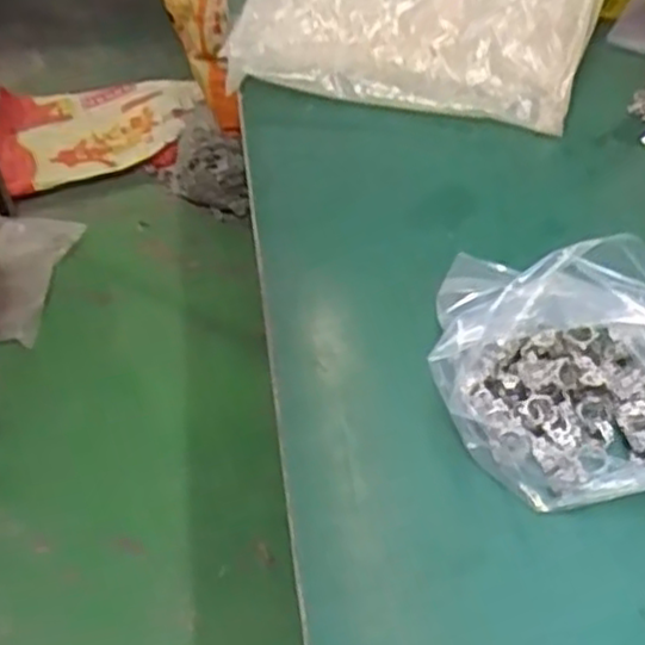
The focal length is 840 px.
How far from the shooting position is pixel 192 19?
1.57 m

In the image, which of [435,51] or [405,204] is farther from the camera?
[435,51]

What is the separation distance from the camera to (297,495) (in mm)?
498

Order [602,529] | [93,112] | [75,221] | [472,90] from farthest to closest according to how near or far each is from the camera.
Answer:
[93,112]
[75,221]
[472,90]
[602,529]

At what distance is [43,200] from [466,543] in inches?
62.42

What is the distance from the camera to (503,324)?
497 mm

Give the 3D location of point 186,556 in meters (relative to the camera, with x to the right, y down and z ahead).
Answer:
(-0.212, 0.364, 1.283)

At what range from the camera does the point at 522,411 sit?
0.52 m

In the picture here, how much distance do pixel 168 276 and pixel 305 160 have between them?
998 millimetres

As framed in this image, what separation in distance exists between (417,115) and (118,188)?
118.7cm

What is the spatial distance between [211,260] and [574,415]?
4.232 ft

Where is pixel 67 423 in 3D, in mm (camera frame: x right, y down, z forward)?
(-455, 181, 1485)

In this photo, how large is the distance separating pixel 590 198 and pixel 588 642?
0.40 metres

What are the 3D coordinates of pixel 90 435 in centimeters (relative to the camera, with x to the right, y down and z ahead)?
(-41.3, 20.2, 147.8)

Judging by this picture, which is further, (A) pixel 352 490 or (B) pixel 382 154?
(B) pixel 382 154

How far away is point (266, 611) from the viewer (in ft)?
3.87

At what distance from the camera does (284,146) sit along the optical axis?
0.78 meters

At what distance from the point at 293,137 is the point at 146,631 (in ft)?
2.58

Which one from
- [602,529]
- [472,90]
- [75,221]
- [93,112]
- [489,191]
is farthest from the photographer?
[93,112]

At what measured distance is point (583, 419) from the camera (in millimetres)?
525

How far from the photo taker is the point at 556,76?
763 millimetres

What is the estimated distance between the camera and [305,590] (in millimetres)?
454

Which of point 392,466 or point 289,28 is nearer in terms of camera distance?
point 392,466
